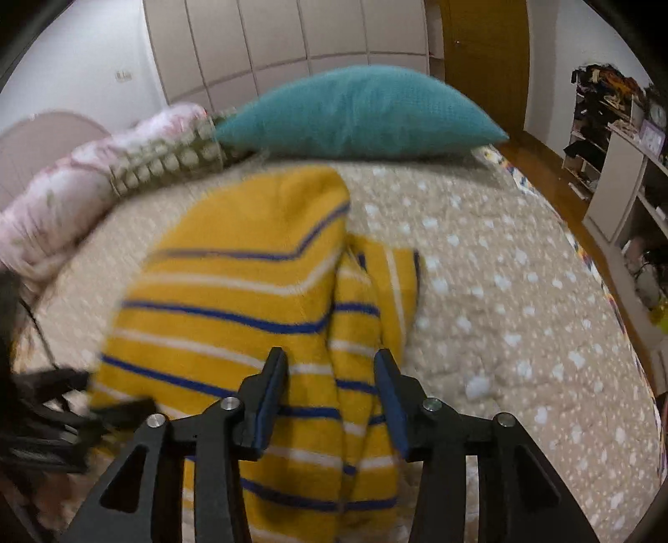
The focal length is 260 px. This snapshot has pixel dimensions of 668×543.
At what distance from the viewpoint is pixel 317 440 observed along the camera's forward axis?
0.096m

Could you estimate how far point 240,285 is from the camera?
0.142m

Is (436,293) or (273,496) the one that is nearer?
(273,496)

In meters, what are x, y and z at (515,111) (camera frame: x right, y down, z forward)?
(2.007, -1.907, 1.708)

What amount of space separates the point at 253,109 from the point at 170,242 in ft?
0.879

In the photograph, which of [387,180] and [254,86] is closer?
[387,180]

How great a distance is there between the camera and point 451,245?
0.218 metres

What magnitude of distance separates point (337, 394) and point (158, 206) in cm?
48.9

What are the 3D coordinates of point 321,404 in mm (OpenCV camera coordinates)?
(-4, 51, 105)

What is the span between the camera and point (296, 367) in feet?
0.377

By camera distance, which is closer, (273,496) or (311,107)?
(273,496)

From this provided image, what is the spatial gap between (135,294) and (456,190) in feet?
1.069

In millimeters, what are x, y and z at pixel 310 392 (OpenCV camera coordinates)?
(-9, 47, 108)

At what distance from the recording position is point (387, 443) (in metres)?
0.103

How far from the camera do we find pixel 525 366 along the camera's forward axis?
0.133 meters

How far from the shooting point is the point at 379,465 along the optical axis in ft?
0.313

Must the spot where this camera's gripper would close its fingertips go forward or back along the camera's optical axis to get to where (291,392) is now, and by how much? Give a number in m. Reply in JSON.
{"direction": "back", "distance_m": 0.021}

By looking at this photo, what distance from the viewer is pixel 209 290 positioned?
0.468 feet

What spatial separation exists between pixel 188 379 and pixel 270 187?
15.5cm

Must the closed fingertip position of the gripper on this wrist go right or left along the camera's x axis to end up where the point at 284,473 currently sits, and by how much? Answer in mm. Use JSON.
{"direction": "left", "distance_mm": 20}

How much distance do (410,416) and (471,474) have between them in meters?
0.090

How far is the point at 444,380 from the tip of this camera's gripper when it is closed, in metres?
0.077

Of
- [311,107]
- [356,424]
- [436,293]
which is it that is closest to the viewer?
[356,424]

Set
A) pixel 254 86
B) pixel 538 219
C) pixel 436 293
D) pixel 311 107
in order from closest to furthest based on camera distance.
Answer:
pixel 436 293 < pixel 538 219 < pixel 311 107 < pixel 254 86

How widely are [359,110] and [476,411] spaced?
355 millimetres

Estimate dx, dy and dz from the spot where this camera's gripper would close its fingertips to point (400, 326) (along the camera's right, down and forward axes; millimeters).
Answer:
(42, -13, 22)

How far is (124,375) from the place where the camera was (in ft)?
0.390
